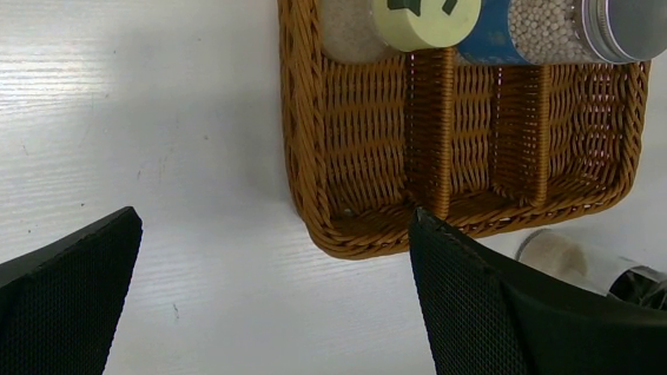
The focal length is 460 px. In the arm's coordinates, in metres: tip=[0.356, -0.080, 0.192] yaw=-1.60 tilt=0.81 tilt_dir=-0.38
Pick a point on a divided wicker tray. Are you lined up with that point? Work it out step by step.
Divided wicker tray: at (500, 149)
Where the gripper would land if it went straight down: (192, 152)
Offset right in the picture ≈ 0.247 m
Offset up in the picture ≈ -0.002 m
Picture right, in the arm's axes = (cos(yaw), sin(yaw)) = (cos(-1.60), sin(-1.60)) = (-0.029, -1.000)
Picture up, in the arm's axes = (-sin(yaw), cos(yaw)) = (1.000, -0.029)
Move = offset right * picture right + offset up * picture up = 0.247 * (-0.029, -1.000) + (-0.002) * (1.000, -0.029) = (-0.009, -0.247) m
Goal = tip + move = (0.356, -0.080) + (-0.009, -0.247) = (0.347, -0.327) m
Distance to move = sqrt((-0.009)^2 + (-0.247)^2) = 0.247 m
Lined up (within 0.02 m)? 0.247 >= 0.02, so no
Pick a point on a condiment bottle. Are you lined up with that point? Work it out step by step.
Condiment bottle: at (382, 11)
Where the gripper would land if it went straight down: (192, 152)
Offset right in the picture ≈ 0.084 m
Offset up in the picture ≈ 0.083 m
Picture right, in the arm's axes = (cos(yaw), sin(yaw)) = (cos(-1.60), sin(-1.60)) = (-0.029, -1.000)
Picture up, in the arm's axes = (-sin(yaw), cos(yaw)) = (1.000, -0.029)
Move = offset right * picture right + offset up * picture up = 0.084 * (-0.029, -1.000) + 0.083 * (1.000, -0.029) = (0.081, -0.086) m
Goal = tip + move = (0.356, -0.080) + (0.081, -0.086) = (0.437, -0.166) m
Distance to move = sqrt(0.081^2 + (-0.086)^2) = 0.118 m
Lined up (within 0.02 m)? 0.118 >= 0.02, so no
